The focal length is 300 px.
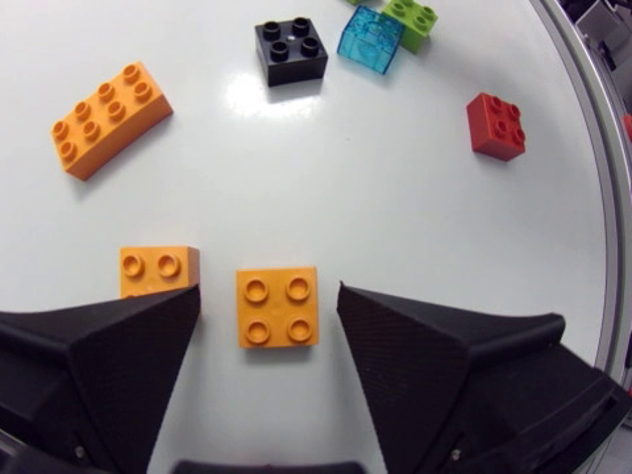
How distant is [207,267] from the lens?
0.418 feet

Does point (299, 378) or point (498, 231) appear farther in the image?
point (498, 231)

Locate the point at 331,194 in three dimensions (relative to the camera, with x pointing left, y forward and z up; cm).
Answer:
(-0.7, 14.0, 2.0)

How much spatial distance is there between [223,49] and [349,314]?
0.505 ft

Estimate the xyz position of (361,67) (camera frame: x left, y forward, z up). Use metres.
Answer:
(-0.029, 0.151, 0.095)

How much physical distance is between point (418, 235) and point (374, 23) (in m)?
0.12

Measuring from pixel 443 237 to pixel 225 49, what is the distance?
158 millimetres

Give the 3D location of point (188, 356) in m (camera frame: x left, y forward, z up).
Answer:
(0.056, 0.121, -0.056)

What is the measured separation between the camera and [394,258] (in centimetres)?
14.1

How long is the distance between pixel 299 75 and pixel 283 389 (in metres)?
0.15

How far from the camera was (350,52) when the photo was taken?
0.478ft

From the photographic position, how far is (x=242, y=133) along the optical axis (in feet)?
0.45

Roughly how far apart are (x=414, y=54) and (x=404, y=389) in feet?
0.60

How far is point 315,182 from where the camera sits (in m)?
0.14

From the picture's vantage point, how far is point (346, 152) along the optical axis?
14.3 centimetres

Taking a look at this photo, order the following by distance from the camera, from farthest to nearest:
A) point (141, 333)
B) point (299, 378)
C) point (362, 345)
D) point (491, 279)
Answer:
point (491, 279) > point (299, 378) > point (362, 345) > point (141, 333)

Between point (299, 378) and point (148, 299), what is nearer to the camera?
point (148, 299)

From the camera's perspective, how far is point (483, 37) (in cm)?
17.5

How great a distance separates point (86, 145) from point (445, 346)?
159 mm

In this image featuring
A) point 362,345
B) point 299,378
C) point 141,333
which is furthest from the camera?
point 299,378

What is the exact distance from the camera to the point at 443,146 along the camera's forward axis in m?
0.15

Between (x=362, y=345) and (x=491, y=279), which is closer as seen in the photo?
(x=362, y=345)

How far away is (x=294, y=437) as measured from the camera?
12.4 centimetres
